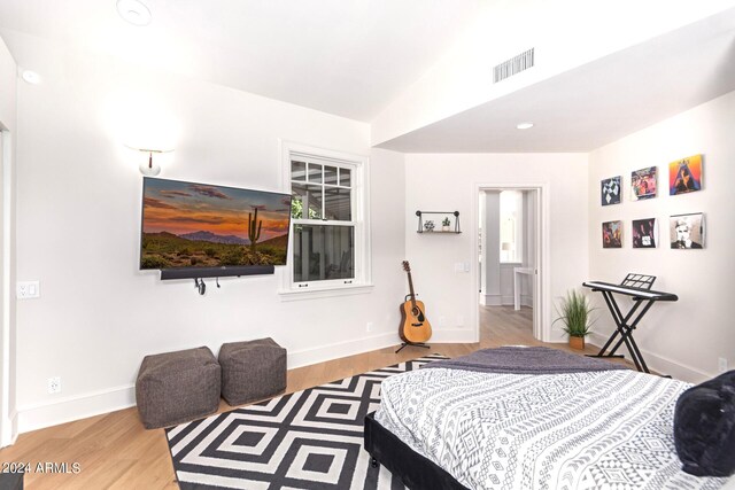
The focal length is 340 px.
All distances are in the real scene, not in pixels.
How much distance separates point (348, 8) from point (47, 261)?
2780 mm

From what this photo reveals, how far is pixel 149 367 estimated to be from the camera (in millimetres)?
2479

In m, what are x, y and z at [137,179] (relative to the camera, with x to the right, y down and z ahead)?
(-1.82, -0.52, 2.73)

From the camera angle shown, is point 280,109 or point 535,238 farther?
point 535,238

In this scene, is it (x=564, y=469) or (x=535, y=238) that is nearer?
(x=564, y=469)

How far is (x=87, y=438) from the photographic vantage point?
2.26 meters

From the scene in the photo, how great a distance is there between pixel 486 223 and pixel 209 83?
5.65 metres

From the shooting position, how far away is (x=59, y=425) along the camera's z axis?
242 cm

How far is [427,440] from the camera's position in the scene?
1.54 metres

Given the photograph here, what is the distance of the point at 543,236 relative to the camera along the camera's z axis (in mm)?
4457

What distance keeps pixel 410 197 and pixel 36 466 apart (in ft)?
13.1

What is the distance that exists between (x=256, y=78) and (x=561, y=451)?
11.0ft

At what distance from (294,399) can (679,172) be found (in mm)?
3962

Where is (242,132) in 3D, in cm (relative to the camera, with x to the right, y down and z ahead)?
(-117, -106, 324)

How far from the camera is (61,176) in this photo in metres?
2.46

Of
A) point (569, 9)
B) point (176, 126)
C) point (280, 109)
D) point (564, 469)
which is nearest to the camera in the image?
point (564, 469)

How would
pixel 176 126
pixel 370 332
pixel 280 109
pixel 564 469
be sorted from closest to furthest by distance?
pixel 564 469 → pixel 176 126 → pixel 280 109 → pixel 370 332

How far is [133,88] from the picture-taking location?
8.94 feet

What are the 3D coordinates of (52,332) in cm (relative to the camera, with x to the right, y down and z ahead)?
(-223, 62, 243)

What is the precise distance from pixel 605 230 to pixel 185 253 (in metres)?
4.53

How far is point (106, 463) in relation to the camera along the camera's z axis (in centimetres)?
202

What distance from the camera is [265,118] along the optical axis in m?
3.38

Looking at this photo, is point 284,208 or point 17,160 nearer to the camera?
point 17,160
